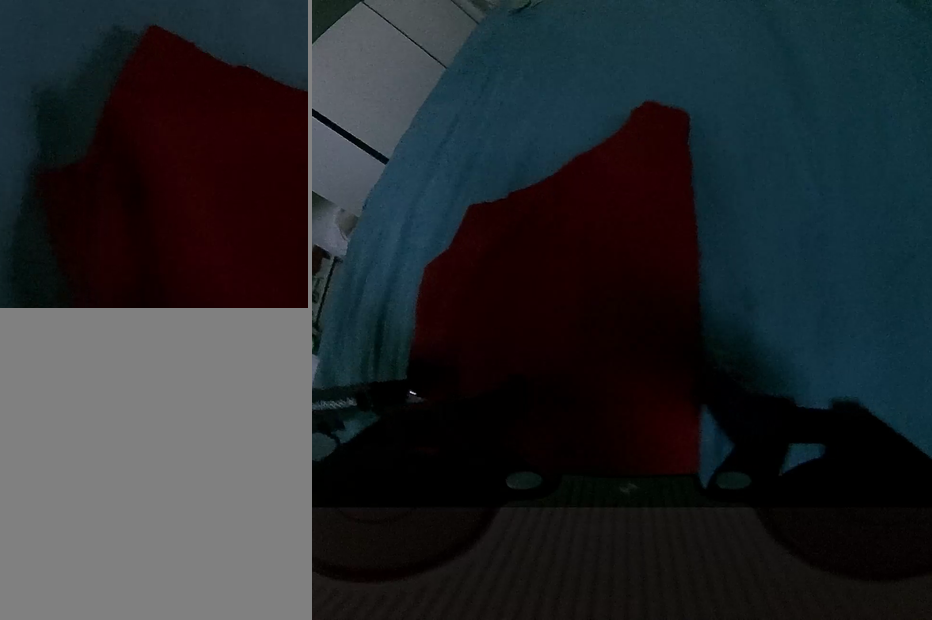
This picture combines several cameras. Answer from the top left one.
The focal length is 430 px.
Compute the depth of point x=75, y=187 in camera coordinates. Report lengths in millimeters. Depth: 167 millimetres.
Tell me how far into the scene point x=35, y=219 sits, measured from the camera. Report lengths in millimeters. Roughly 163 millimetres from the viewpoint.
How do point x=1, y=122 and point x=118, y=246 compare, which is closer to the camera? That's point x=118, y=246.
